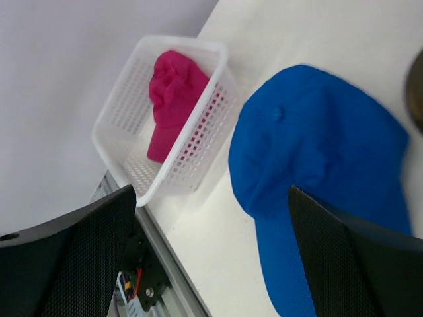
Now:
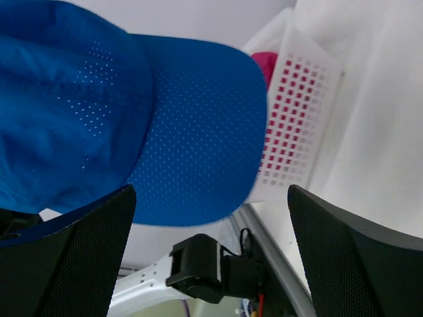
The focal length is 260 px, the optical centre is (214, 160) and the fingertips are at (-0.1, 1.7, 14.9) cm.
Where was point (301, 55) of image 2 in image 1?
[223, 84]
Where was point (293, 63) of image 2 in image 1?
[217, 89]
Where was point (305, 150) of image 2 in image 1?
[207, 156]
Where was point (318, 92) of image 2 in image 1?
[226, 111]
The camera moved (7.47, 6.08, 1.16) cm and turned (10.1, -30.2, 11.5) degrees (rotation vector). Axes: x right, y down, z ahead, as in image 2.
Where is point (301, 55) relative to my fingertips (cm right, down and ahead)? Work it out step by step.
In image 1: (223, 84)
Lens distortion: small
Corrected for the turn = (223, 84) rotated by (-10.1, 30.2, -11.5) degrees = (359, 109)
Parallax in x = 359 - 301 = 58 px
Pixels from centre = 359 - 214 = 145 px
Depth = (focal length · move right - pixels from centre · move ahead) / parallax = (260 · 7.47 - 145 · 1.16) / 58 = (1942.2 - 168.2) / 58 = 1774 / 58 = 30.6 cm
Right of the camera ≈ 10.3 cm
Down from the camera ≈ -12.5 cm
Offset = (right, down, depth) - fingertips = (10.3, -12.5, 30.6) - (-0.1, 1.7, 14.9) = (10.4, -14.2, 15.7) cm
Would the fingertips close on that exact spot? no
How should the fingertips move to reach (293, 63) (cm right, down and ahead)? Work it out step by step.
In image 1: (217, 89)
Lens distortion: small
Corrected for the turn = (217, 89) rotated by (-10.1, 30.2, -11.5) degrees = (353, 116)
Parallax in x = 353 - 293 = 60 px
Pixels from centre = 353 - 214 = 139 px
Depth = (focal length · move right - pixels from centre · move ahead) / parallax = (260 · 7.47 - 139 · 1.16) / 60 = (1942.2 - 161.24) / 60 = 1780.96 / 60 = 29.7 cm
Right of the camera = (x - centre x) · depth / focal length = (293 - 214) · 29.7 / 260 = 9.0 cm
Down from the camera = (y - centre y) · depth / focal length = (63 - 160) · 29.7 / 260 = -11.1 cm
Offset = (right, down, depth) - fingertips = (9.0, -11.1, 29.7) - (-0.1, 1.7, 14.9) = (9.1, -12.8, 14.8) cm
Would the fingertips close on that exact spot? no
